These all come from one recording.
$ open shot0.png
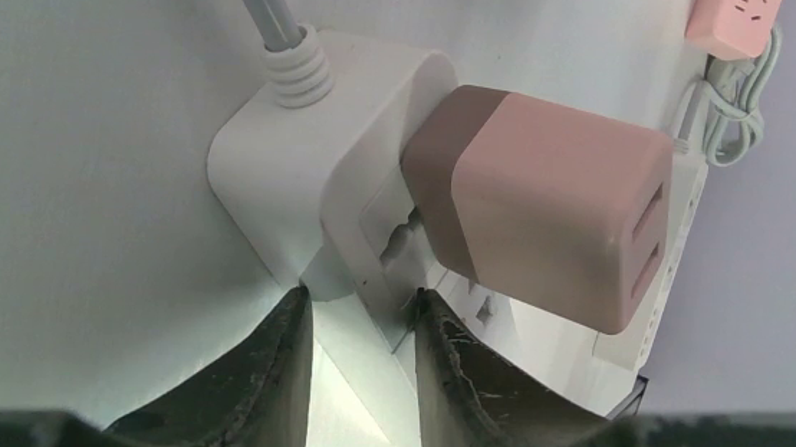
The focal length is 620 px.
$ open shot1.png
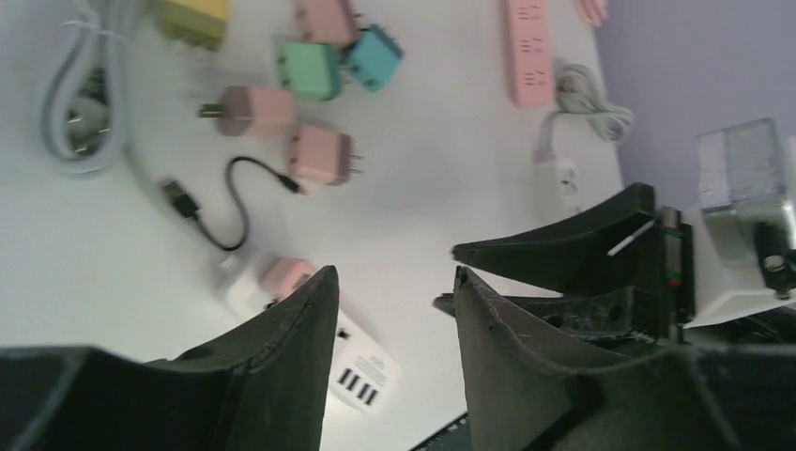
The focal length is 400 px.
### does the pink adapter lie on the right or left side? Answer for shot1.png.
Left

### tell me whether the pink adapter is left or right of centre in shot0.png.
Right

